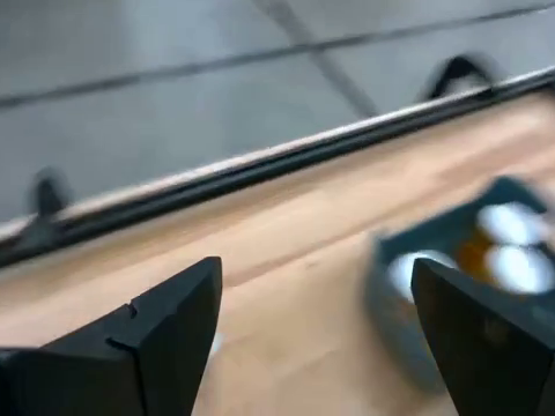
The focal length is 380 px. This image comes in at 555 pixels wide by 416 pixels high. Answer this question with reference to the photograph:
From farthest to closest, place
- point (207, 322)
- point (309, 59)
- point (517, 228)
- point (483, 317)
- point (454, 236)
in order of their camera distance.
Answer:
1. point (309, 59)
2. point (454, 236)
3. point (517, 228)
4. point (207, 322)
5. point (483, 317)

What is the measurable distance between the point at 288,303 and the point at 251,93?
1.66 meters

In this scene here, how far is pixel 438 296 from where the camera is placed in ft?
0.29

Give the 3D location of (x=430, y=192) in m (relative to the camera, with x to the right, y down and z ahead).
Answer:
(0.183, -0.019, 0.439)

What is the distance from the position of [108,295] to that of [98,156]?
1.31 meters

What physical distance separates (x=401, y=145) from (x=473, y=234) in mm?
162

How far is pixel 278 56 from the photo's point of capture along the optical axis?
2.07 m

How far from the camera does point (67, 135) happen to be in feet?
4.96

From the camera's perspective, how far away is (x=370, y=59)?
2.20m

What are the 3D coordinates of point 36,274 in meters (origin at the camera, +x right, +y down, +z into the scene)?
(-0.201, 0.056, 0.317)

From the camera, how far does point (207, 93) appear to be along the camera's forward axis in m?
1.80

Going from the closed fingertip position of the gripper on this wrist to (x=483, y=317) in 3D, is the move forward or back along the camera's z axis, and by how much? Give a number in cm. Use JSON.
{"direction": "back", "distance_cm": 3.7}

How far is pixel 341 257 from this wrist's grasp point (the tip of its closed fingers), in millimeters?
267

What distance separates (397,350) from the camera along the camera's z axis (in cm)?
31.8

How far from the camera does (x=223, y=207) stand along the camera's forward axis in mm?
383

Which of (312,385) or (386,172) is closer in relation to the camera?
(312,385)

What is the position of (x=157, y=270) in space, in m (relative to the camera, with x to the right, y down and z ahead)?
(-0.106, 0.056, 0.334)

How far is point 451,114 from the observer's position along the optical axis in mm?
518

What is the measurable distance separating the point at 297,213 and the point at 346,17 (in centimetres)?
244.2

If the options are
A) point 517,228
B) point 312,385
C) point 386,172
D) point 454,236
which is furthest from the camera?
point 386,172

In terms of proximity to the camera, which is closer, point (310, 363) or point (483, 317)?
point (483, 317)

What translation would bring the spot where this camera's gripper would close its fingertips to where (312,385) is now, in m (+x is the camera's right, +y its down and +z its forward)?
(0.014, 0.122, 0.188)

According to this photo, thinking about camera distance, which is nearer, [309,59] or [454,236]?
[454,236]

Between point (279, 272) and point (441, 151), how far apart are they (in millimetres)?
286

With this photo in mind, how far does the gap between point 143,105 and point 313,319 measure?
5.202ft

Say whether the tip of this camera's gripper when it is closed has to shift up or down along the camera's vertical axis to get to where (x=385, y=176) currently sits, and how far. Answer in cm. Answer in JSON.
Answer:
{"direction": "up", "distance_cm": 5.8}

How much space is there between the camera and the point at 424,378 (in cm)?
30.3
